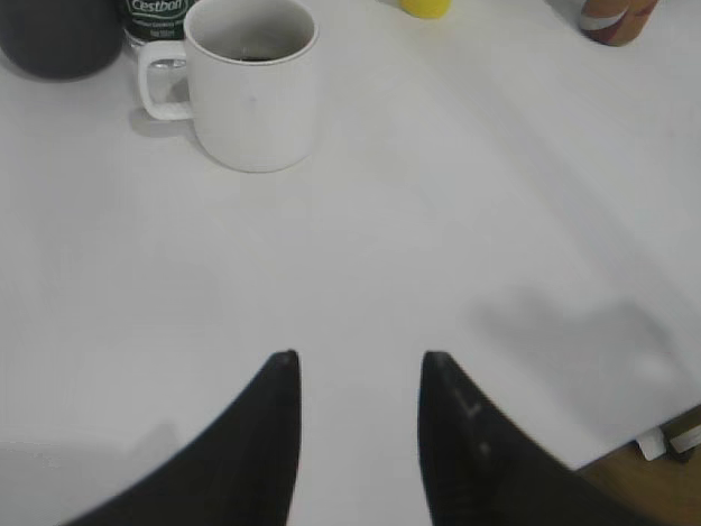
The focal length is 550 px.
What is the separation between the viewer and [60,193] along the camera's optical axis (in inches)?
13.86

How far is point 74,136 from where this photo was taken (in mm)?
382

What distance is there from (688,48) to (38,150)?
558 millimetres

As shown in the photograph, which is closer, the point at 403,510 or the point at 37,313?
the point at 403,510

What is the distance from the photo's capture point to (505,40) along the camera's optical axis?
496 mm

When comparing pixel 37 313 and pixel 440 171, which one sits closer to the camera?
pixel 37 313

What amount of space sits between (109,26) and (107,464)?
31.2cm

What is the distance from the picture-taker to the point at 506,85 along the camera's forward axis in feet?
1.500

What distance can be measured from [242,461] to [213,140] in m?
0.314

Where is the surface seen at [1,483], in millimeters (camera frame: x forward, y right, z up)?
(253, -157, -100)

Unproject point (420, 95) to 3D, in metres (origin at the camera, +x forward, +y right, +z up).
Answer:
(0.440, 0.056, 0.134)

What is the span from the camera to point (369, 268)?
1.111 feet

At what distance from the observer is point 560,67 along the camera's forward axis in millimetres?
479

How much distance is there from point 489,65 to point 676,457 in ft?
1.079

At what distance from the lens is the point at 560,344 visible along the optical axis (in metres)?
0.320

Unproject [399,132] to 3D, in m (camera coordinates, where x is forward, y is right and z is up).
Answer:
(0.413, 0.037, 0.098)

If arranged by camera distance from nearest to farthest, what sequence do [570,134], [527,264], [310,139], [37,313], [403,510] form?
[403,510]
[37,313]
[527,264]
[310,139]
[570,134]

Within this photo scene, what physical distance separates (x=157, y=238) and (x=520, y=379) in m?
0.228

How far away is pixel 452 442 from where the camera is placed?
91 mm

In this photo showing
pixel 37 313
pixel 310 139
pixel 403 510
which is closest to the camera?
pixel 403 510

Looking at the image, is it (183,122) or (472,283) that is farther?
(183,122)

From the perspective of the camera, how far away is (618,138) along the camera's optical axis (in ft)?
1.413

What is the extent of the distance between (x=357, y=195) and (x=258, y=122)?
3.18 inches
